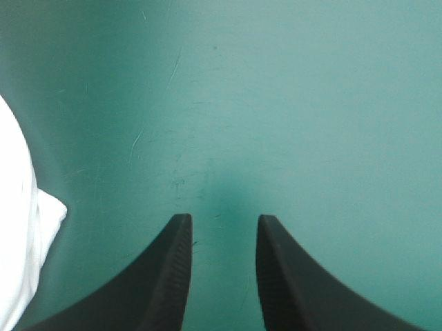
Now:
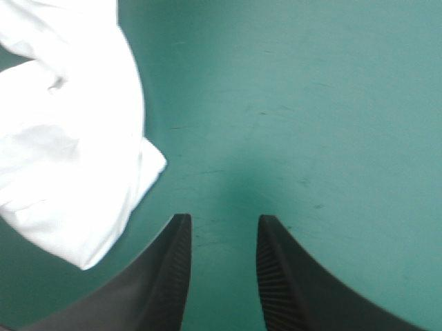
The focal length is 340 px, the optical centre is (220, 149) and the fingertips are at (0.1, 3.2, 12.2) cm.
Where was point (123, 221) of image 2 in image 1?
[34, 278]
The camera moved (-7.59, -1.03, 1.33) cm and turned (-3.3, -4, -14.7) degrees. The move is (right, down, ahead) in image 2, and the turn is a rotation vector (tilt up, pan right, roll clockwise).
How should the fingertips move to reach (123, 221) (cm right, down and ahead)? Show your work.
Same point in image 1: (34, 278)
Lens distortion: small
Corrected for the turn = (34, 278) rotated by (3.3, 4, 14.7) degrees = (44, 207)
Disparity in x = 44 - 123 = -79 px
Pixels from centre = 44 - 220 = -176 px
Depth = (focal length * move right - pixels from centre * move ahead) / disparity = (340 * (-7.59) - (-176) * 1.33) / (-79) = (-2580.6 - (-234.08)) / (-79) = -2346.52 / (-79) = 29.7 cm
Right of the camera ≈ -8.3 cm
Down from the camera ≈ 6.2 cm
Offset = (right, down, depth) - fingertips = (-8.3, 6.2, 29.7) - (0.1, 3.2, 12.2) = (-8.4, 3.0, 17.5) cm
Between the fingers? no
